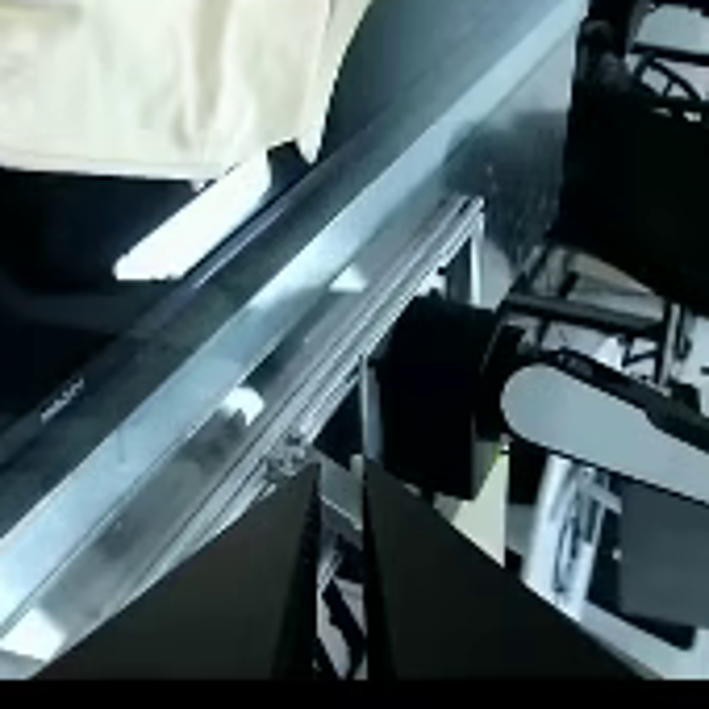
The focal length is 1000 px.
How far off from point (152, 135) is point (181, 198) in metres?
0.057

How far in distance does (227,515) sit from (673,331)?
8.446ft

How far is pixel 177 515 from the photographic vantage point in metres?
0.525

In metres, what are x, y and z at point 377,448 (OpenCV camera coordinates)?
(0.017, 0.068, 0.729)

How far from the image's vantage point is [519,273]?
109.2cm

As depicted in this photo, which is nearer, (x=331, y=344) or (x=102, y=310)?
(x=102, y=310)

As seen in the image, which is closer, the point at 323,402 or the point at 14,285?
the point at 14,285

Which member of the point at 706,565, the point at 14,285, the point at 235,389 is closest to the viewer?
the point at 14,285

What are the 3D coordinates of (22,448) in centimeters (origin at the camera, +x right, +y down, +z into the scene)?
(-13.8, 3.9, 41.4)

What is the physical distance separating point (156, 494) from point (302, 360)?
0.157 m

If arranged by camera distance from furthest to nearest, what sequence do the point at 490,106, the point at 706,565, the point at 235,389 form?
the point at 706,565 → the point at 490,106 → the point at 235,389

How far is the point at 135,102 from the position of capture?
1.321 feet

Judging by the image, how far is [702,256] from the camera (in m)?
1.817

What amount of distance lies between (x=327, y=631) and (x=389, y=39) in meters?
0.415

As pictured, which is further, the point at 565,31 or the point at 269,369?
the point at 565,31

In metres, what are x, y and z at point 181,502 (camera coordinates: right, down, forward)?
(-0.091, 0.078, 0.526)

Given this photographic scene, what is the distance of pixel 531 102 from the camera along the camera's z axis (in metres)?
0.974

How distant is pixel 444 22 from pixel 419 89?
0.177 feet

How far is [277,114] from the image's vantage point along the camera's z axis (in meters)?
0.518

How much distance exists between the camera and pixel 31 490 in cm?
41.7

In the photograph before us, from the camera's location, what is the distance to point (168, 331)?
492mm

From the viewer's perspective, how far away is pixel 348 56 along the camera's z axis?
1.927 feet

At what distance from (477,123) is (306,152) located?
0.301 m
